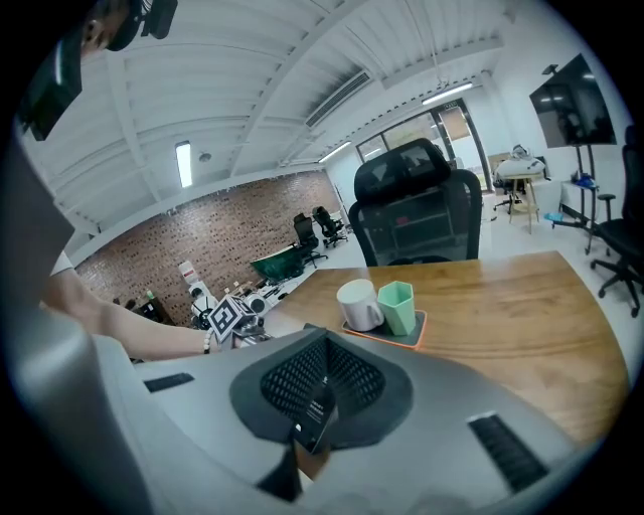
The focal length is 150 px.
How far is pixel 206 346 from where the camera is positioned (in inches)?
8.78

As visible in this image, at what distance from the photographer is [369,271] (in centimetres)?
57.8

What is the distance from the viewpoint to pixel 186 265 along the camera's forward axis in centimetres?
220.3

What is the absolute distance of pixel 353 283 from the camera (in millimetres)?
344

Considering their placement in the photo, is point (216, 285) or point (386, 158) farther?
point (216, 285)

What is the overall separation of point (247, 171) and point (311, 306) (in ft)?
12.62

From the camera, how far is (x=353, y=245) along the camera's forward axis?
3223 millimetres

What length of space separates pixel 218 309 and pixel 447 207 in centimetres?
67.7

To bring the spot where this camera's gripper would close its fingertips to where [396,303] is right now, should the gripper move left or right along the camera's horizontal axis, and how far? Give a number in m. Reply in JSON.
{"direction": "right", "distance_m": 0.152}

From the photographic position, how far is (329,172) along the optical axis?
4454 mm

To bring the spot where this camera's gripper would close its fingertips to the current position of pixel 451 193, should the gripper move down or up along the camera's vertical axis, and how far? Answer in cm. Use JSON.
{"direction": "up", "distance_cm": 24.9}

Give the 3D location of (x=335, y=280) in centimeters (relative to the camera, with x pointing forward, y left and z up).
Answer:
(62.6, -4.6, -10.4)

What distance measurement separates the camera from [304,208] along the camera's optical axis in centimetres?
420.1

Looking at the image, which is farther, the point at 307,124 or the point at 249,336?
the point at 307,124

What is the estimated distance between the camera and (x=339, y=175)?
14.076 feet

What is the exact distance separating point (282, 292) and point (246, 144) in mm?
2652

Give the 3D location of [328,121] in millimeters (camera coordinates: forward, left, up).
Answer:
(2153, -69, 2362)

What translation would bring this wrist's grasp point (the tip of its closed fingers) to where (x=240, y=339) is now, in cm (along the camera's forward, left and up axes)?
(12.4, 14.2, -9.8)

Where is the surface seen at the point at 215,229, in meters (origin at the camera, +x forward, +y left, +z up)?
(2.743, 2.266, 0.530)

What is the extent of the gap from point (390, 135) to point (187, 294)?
18.693 ft

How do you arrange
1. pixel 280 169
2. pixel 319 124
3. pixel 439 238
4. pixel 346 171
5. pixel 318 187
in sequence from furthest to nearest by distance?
1. pixel 318 187
2. pixel 346 171
3. pixel 280 169
4. pixel 319 124
5. pixel 439 238

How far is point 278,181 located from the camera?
12.304 feet

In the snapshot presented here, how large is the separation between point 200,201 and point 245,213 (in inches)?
39.38

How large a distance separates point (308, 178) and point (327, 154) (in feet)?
3.04

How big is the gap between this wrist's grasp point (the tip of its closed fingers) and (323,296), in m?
0.45

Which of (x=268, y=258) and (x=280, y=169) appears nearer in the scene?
(x=268, y=258)

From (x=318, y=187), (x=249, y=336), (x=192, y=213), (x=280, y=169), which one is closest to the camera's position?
(x=249, y=336)
